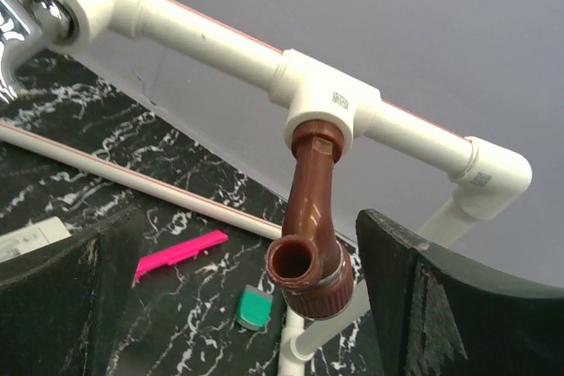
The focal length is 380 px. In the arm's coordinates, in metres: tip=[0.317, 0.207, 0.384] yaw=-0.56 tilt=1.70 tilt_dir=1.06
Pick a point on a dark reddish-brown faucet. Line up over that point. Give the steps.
Dark reddish-brown faucet: at (307, 258)
Spot straight below the gripper: below the image
Error right in the image ≈ 0.021 m
Error up in the image ≈ -0.019 m (measured in the arm's xy plane; from this camera angle, the point appears above the landing spot)
Image right, in the arm's axes = (cos(yaw), sin(yaw)) = (cos(-0.56), sin(-0.56)) = (0.847, -0.531)
Image up, in the arm's axes = (-sin(yaw), cos(yaw)) = (0.531, 0.847)
Move = error right × image right + error up × image up = 0.021 × (0.847, -0.531) + (-0.019) × (0.531, 0.847) = (0.008, -0.027) m
Goal = tip + move = (0.317, 0.207) + (0.008, -0.027) = (0.325, 0.180) m
Length of the move = √(0.008² + (-0.027)²) = 0.028 m
Already lined up (within 0.02 m)? 0.028 ≥ 0.02, so no
